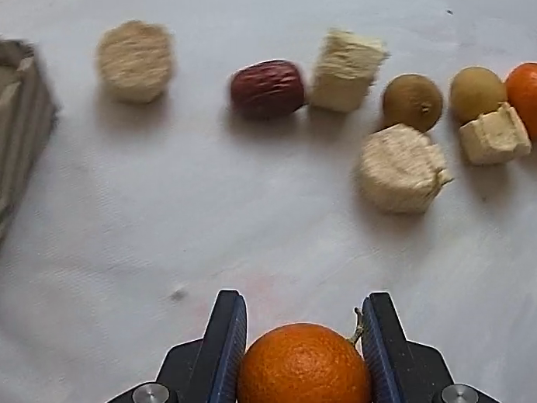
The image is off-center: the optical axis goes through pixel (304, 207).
Write the position of the red date relative to the camera as x, y, z, in centimeters, using the axes x right, y down, z forward.
(-1.2, -3.7, 16.2)
